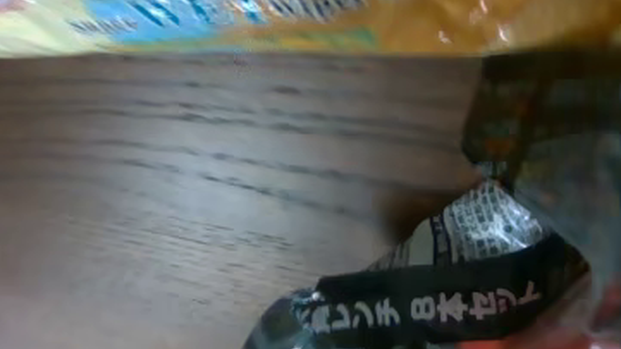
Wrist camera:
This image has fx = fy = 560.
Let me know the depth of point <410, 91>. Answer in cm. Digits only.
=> 10.2
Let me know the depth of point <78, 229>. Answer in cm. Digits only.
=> 18.1
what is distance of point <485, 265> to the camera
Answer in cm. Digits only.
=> 8.6
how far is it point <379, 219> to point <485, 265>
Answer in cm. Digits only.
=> 3.9
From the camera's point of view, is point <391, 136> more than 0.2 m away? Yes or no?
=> no
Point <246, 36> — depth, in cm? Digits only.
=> 9.1
